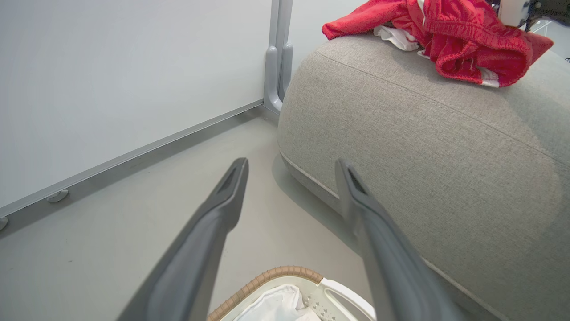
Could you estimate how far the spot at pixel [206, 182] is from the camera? Approx. 0.521m
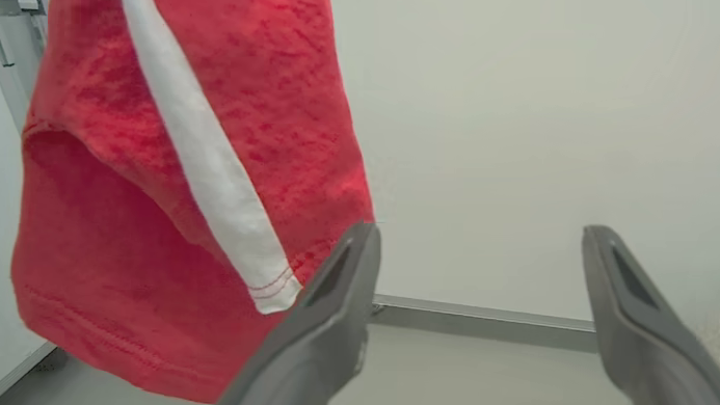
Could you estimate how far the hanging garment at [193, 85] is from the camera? Approx. 0.185m
